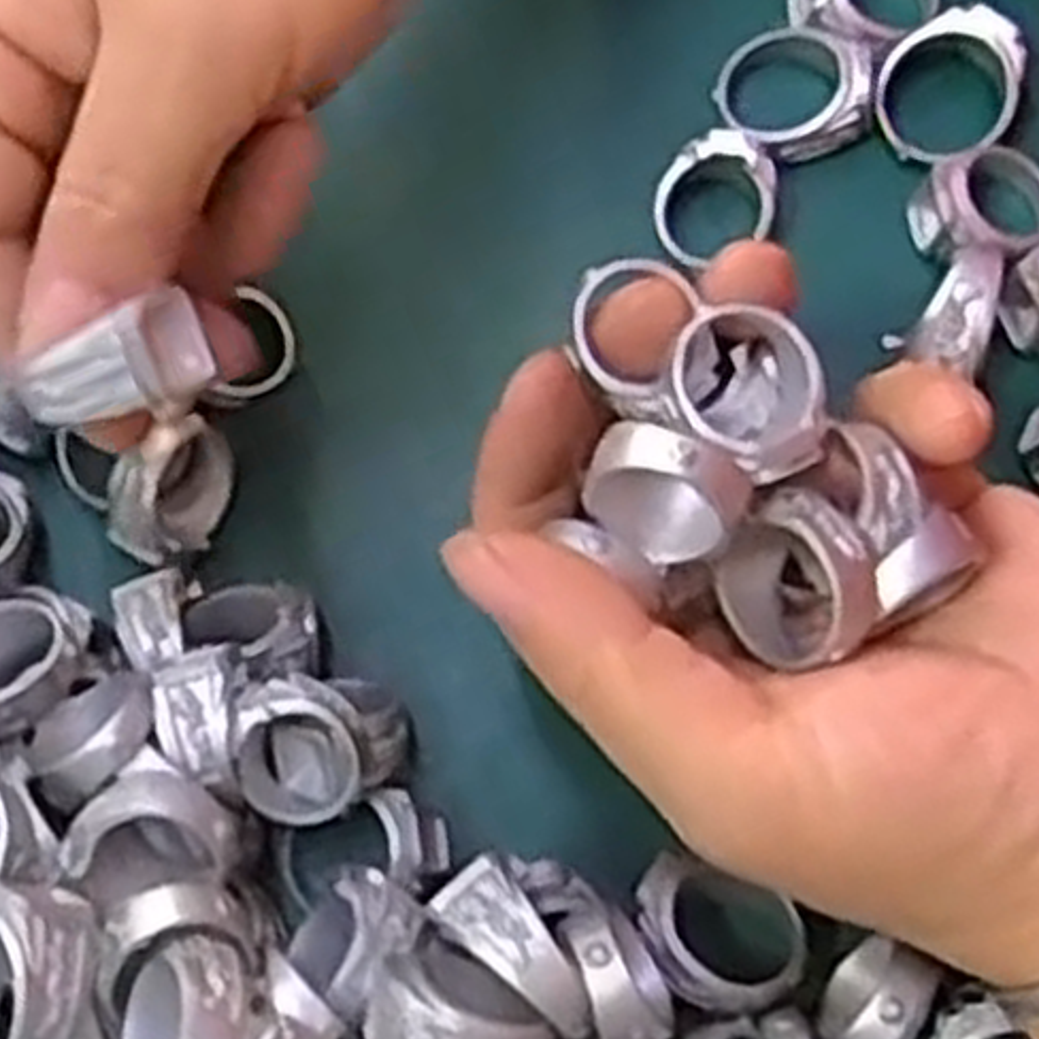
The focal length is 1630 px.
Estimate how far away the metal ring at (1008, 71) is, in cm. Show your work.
Opposite edges: (948, 7), (948, 160)
Real size ≈ 3.0 cm
Size in the image = 160 - 7 = 153 px
Depth = focal length * real size / size in the image = 1630 * 3.0 / 153 = 32.0 cm
